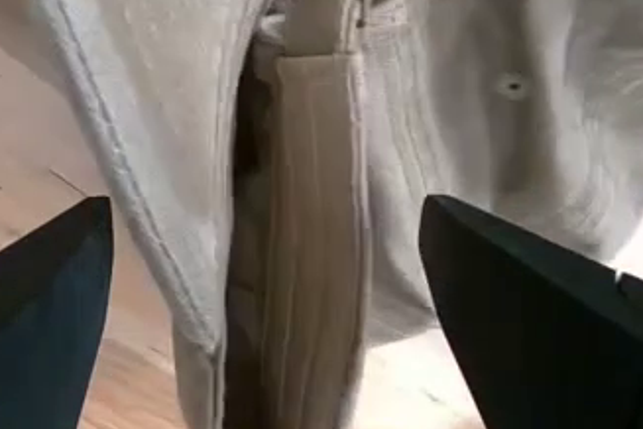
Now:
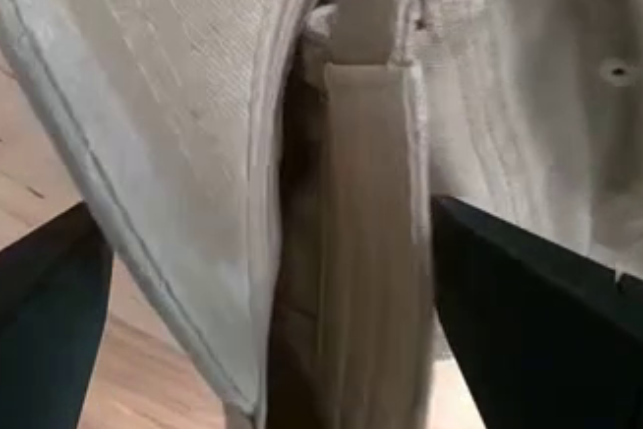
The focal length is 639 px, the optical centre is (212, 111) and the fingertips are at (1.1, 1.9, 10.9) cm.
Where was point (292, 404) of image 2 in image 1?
[240, 372]
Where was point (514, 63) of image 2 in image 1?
[429, 74]
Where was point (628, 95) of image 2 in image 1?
[520, 107]
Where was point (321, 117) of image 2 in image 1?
[270, 106]
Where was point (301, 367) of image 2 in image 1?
[248, 338]
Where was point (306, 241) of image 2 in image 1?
[251, 221]
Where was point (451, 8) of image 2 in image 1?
[379, 22]
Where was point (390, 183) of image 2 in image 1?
[336, 164]
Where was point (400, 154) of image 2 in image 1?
[345, 135]
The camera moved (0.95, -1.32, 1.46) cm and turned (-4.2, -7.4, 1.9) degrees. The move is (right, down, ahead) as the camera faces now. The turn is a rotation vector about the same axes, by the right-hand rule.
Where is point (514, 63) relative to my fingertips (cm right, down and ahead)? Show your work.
Match in image 1: (429, 74)
Lens distortion: small
Corrected for the turn = (429, 74) rotated by (4.2, 7.4, -1.9) degrees = (526, 14)
Parallax in y = 14 - 63 = -49 px
Pixels from centre = 14 - 111 = -97 px
Depth = (focal length * move down - pixels from centre * move ahead) / parallax = (639 * (-1.32) - (-97) * 1.46) / (-49) = (-843.48 - (-141.62)) / (-49) = -701.86 / (-49) = 14.3 cm
Right of the camera = (x - centre x) * depth / focal length = (514 - 212) * 14.3 / 639 = 6.8 cm
Down from the camera = (y - centre y) * depth / focal length = (63 - 111) * 14.3 / 639 = -1.1 cm
Offset = (right, down, depth) - fingertips = (6.8, -1.1, 14.3) - (1.1, 1.9, 10.9) = (5.7, -3.0, 3.4) cm
Between the fingers? no
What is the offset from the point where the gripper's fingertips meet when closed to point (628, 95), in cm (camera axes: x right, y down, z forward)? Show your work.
Match in image 1: (520, 107)
Lens distortion: small
Corrected for the turn = (520, 107) rotated by (4.2, 7.4, -1.9) degrees = (629, 45)
Parallax in y = 45 - 95 = -50 px
Pixels from centre = 45 - 111 = -66 px
Depth = (focal length * move down - pixels from centre * move ahead) / parallax = (639 * (-1.32) - (-66) * 1.46) / (-50) = (-843.48 - (-96.36)) / (-50) = -747.12 / (-50) = 14.9 cm
Right of the camera = (x - centre x) * depth / focal length = (628 - 212) * 14.9 / 639 = 9.7 cm
Down from the camera = (y - centre y) * depth / focal length = (95 - 111) * 14.9 / 639 = -0.4 cm
Offset = (right, down, depth) - fingertips = (9.7, -0.4, 14.9) - (1.1, 1.9, 10.9) = (8.6, -2.3, 4.0) cm
Between the fingers? no
